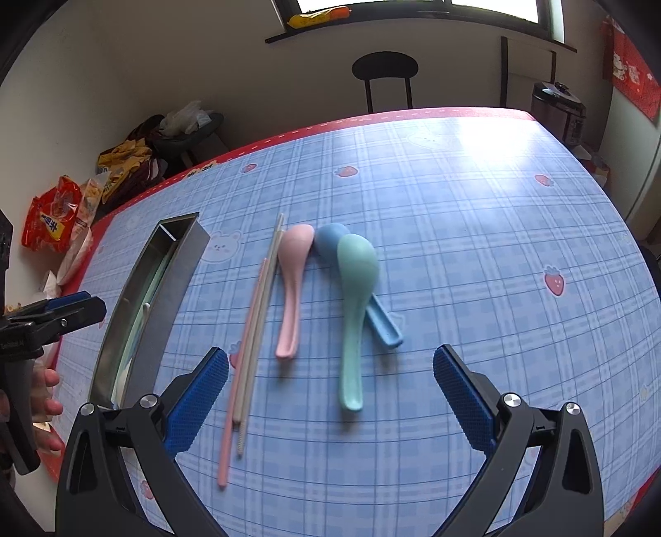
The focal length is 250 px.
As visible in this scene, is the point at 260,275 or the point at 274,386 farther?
the point at 260,275

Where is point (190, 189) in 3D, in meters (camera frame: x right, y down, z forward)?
(-0.267, -0.165, 0.417)

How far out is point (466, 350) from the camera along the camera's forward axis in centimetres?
16.5

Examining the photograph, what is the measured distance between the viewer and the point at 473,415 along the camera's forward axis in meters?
0.068

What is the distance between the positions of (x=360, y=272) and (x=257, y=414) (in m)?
0.142

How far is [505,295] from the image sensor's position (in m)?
0.176

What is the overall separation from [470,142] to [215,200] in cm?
39.7

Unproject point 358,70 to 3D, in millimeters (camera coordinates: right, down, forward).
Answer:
(107, -754, 707)

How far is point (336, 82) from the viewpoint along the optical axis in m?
0.861

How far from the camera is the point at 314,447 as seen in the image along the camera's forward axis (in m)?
0.155

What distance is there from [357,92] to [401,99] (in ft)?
0.667

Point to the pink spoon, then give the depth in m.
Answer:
(291, 285), 0.226 m

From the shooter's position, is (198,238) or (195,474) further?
(198,238)

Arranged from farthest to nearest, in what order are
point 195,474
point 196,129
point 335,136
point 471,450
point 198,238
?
point 196,129 > point 335,136 > point 198,238 > point 195,474 > point 471,450

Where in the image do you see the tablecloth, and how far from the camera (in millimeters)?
(475,248), 207 millimeters

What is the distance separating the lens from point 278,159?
1.236ft

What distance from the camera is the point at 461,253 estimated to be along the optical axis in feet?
0.683

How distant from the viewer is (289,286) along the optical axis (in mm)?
227

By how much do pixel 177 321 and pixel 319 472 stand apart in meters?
0.218
